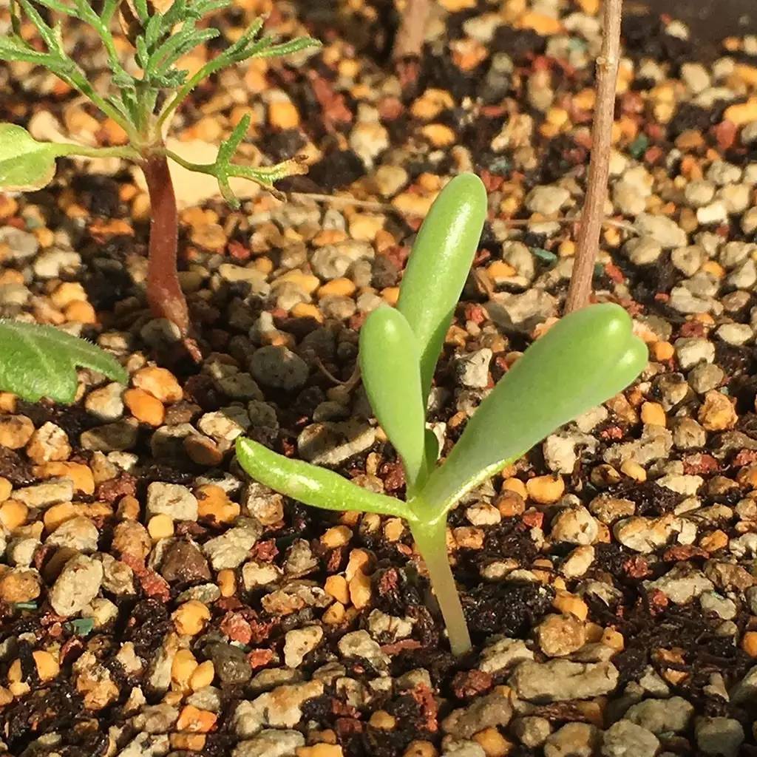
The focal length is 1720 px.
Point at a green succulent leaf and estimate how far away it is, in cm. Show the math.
Position in the image: (442, 266)
Edge pixels: (423, 401), (465, 174)
Size in pixels = √((465 − 423)² + (401 − 174)²) = 231 px
True size ≈ 1.6 cm
Distance from the camera = focal length × true size ÷ size in pixels = 1720 × 1.6 ÷ 231 = 11.9 cm
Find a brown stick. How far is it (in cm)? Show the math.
Position in the image: (163, 246)
Edge pixels: (156, 155), (182, 335)
Size in pixels = √((182 − 156)² + (335 − 155)²) = 182 px
True size ≈ 1.5 cm
Distance from the camera = focal length × true size ÷ size in pixels = 1720 × 1.5 ÷ 182 = 14.2 cm
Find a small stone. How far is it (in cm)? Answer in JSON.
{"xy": [562, 681], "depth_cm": 12.4}
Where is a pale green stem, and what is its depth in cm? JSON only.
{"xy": [443, 581], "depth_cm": 12.3}
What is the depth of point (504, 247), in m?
0.164
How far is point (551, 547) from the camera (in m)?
0.137
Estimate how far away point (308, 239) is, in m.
0.167
